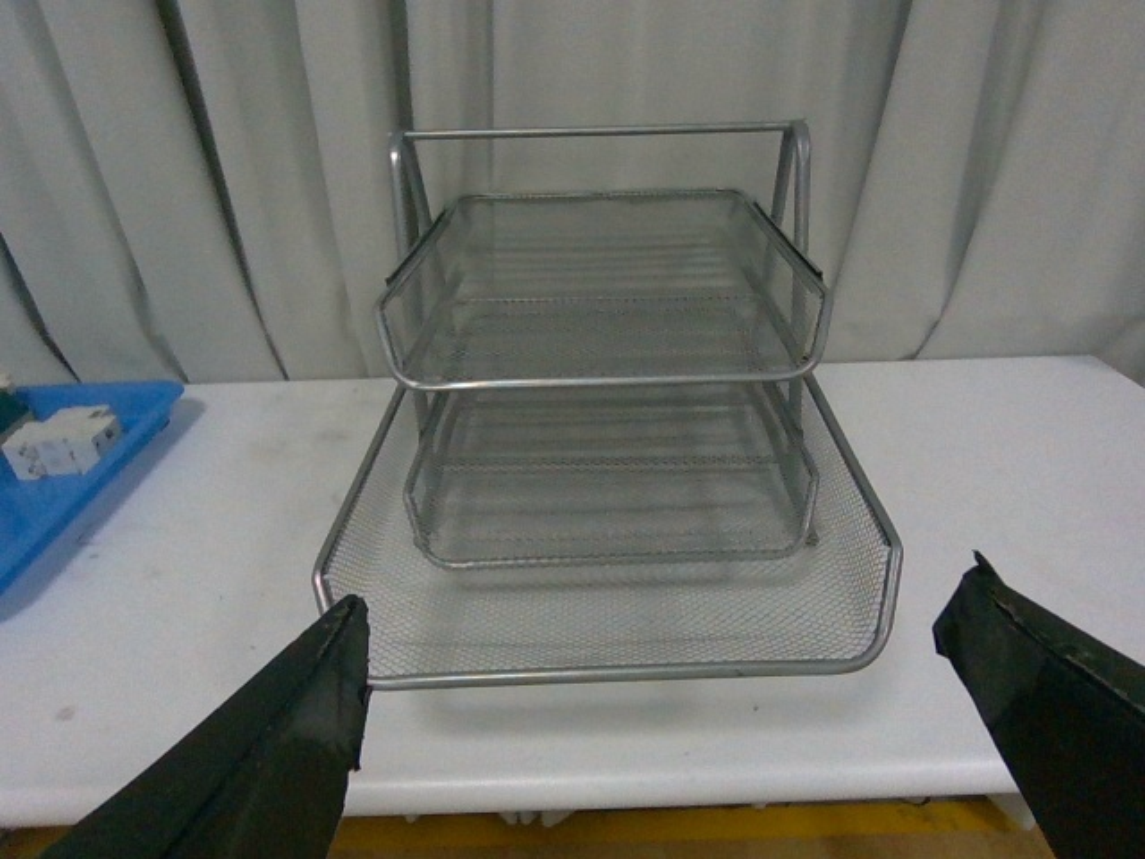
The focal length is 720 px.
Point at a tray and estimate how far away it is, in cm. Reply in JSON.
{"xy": [627, 287], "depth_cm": 67.3}
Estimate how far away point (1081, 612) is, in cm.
45.2
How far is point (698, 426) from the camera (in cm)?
66.0
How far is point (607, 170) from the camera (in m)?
0.62
